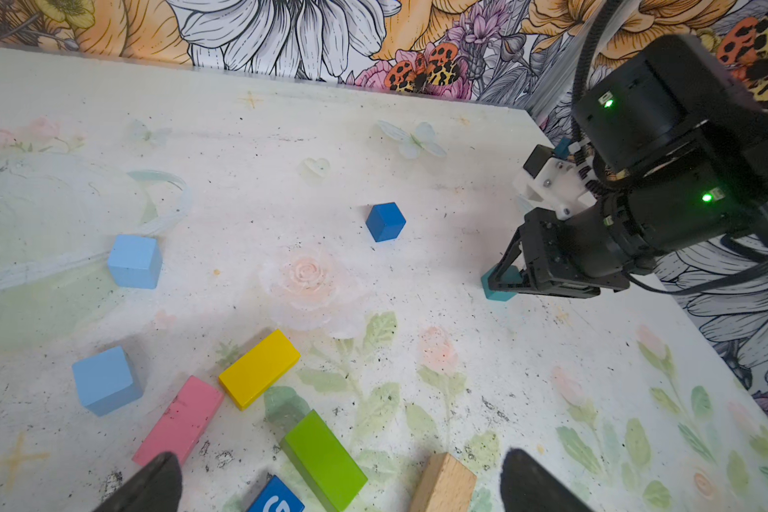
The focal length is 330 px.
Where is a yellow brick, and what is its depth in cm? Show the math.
Pixel: (258, 368)
Edges: (246, 353), (272, 384)
Size in pixels = sqrt((272 - 246)**2 + (384 - 353)**2) = 40 px
Real size ~ 3.2 cm
Distance = focal length * real size / size in pixels = 330 * 3.2 / 40 = 26.4 cm
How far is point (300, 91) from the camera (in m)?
0.501
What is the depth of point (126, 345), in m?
0.261
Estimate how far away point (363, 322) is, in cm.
33.1
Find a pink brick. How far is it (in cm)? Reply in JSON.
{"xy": [180, 421], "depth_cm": 23.3}
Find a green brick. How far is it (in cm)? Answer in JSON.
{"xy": [323, 461], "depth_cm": 23.4}
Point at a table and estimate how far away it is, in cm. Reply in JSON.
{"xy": [393, 128], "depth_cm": 52.4}
